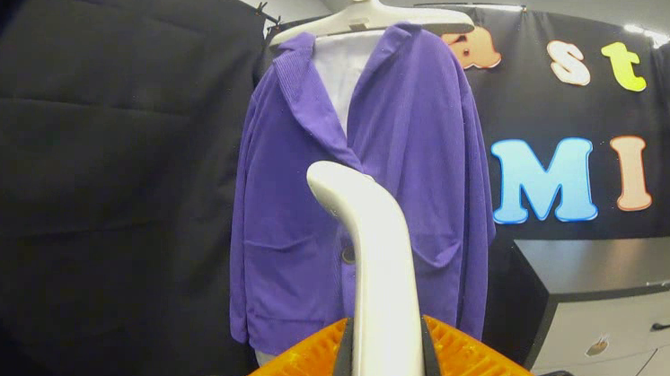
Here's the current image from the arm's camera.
| the spot at pixel [330, 13] distance from viewpoint (centimeters) | 300.1 |
| the purple jacket located at [412, 154] distance to camera (centimeters) | 37.2 |
| the spot at pixel [553, 81] distance from viewpoint (centimeters) | 75.8 |
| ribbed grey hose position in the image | ribbed grey hose not found |
